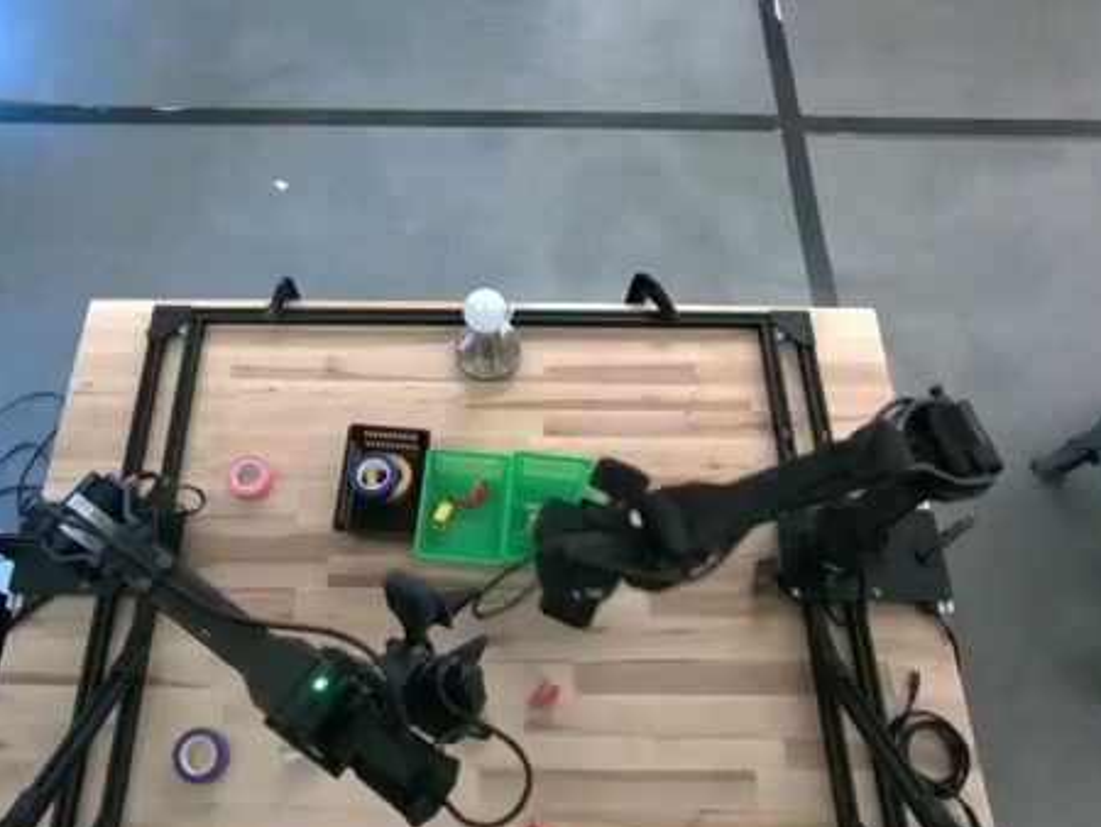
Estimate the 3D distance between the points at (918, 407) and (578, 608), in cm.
38.5
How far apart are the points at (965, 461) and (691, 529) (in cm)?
23.6
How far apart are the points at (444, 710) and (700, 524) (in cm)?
27.9
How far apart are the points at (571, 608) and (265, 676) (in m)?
0.363
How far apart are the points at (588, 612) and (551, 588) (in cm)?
12.8
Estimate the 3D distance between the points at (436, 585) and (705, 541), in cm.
24.0
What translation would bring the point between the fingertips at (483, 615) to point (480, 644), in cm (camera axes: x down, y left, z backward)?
3.0, 0.2, -0.1
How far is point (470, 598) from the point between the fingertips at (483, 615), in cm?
4.1
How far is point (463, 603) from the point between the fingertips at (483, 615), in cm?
5.1
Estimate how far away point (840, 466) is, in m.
0.659
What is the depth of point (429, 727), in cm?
75.6
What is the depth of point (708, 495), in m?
0.696
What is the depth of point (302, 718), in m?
0.598
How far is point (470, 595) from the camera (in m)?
0.767
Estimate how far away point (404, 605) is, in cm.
70.2
